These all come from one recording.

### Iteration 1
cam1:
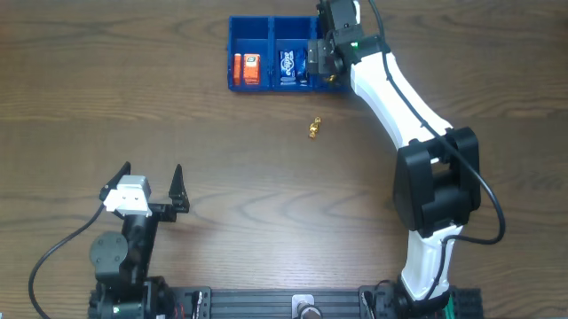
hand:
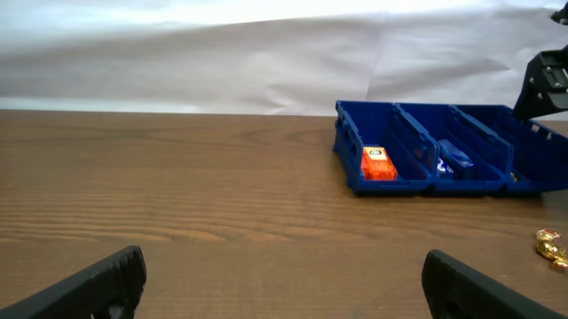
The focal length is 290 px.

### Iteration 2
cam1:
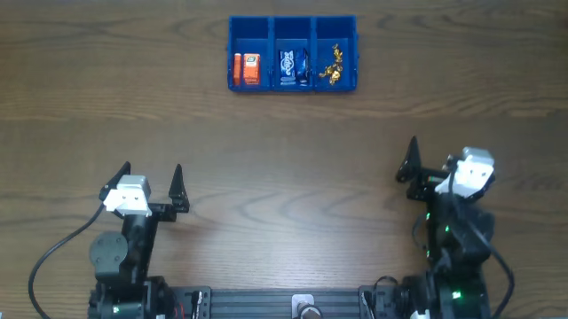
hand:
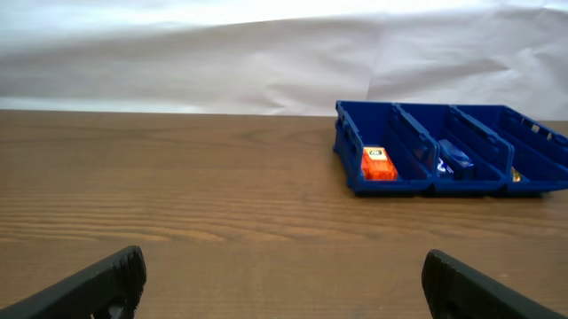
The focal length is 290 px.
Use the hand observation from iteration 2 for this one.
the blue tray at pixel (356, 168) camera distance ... 386 mm
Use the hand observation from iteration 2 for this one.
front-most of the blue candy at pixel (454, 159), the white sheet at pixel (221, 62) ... the blue candy
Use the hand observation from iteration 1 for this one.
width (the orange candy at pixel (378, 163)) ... 43 mm
